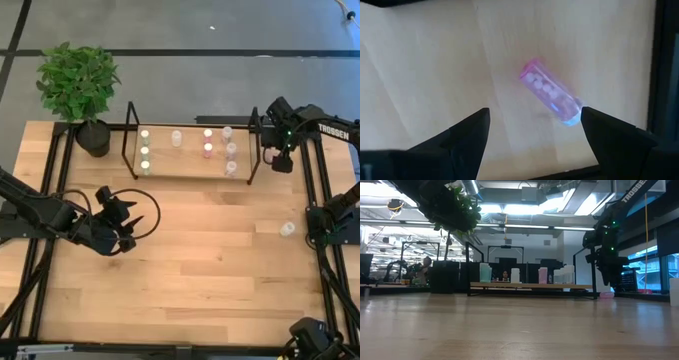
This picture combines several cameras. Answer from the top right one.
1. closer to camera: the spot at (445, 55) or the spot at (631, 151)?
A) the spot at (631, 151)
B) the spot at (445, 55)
A
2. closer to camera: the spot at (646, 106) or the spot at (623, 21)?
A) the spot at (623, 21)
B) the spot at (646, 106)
A
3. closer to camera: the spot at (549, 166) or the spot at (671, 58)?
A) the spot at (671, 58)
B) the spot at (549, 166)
A
